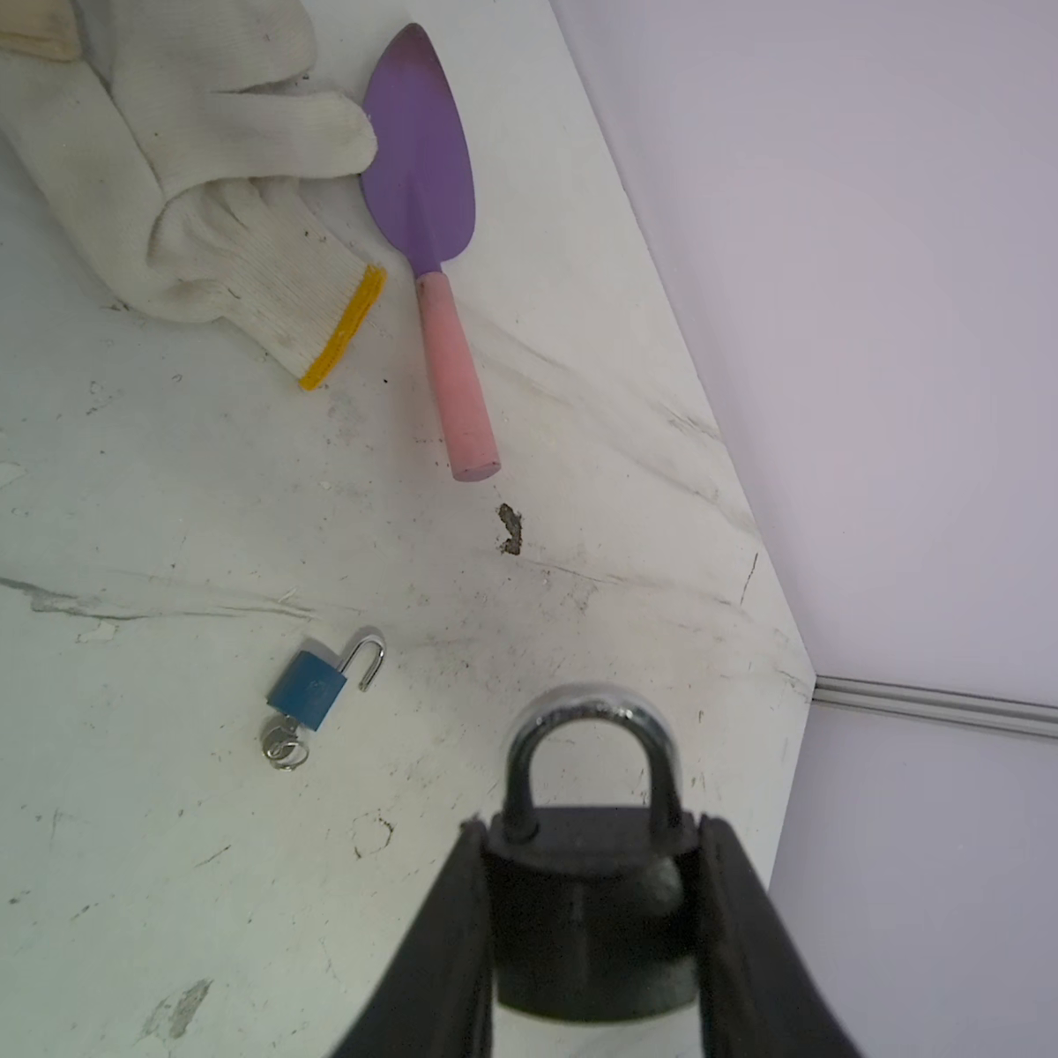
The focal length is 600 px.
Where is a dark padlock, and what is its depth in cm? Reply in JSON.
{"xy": [592, 872], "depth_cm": 8.4}
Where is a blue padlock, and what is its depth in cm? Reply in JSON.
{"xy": [305, 692], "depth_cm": 25.7}
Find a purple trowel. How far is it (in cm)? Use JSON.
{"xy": [416, 182], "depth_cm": 30.9}
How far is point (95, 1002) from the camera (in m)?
0.207
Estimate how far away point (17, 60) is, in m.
0.192
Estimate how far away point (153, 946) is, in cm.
22.0
